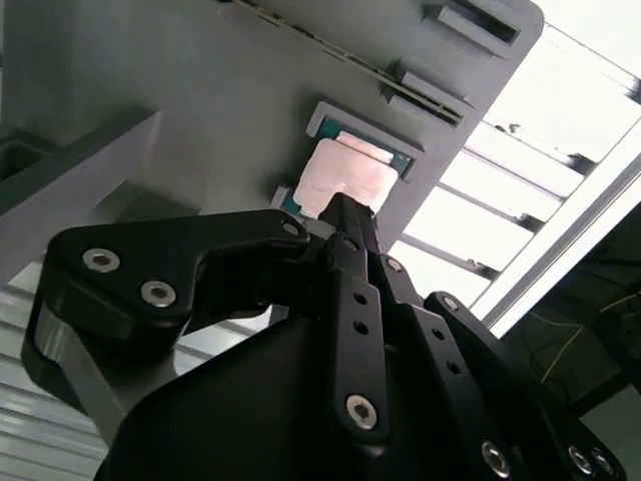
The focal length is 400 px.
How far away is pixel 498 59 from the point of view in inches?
6.91

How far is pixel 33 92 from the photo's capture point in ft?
0.64

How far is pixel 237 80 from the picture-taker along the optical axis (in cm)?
18.7

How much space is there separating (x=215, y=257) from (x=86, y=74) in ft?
0.52

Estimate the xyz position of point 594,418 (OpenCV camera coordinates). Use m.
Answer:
(1.089, 0.711, 1.549)

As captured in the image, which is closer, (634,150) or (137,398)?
(137,398)

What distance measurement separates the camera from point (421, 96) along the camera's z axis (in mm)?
162

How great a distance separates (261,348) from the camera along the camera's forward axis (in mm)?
76

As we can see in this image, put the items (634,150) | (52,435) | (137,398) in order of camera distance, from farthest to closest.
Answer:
(52,435)
(634,150)
(137,398)

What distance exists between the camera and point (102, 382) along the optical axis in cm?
6.4

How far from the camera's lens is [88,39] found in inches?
7.11

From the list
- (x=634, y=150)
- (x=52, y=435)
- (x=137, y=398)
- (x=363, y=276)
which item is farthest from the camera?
(x=52, y=435)

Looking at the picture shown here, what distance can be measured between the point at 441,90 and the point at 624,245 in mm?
1277

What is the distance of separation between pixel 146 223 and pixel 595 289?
1.47m

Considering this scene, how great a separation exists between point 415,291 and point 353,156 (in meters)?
0.09

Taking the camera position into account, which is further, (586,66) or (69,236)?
(586,66)

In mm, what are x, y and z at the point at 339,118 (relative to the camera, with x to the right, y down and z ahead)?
(9, -55, 183)

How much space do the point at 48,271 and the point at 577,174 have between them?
238 mm

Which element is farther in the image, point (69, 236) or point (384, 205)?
point (384, 205)

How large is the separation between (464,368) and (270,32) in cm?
15.9

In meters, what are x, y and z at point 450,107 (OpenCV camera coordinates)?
(0.055, -0.055, 0.167)

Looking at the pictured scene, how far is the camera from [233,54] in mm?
181

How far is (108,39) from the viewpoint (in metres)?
0.18
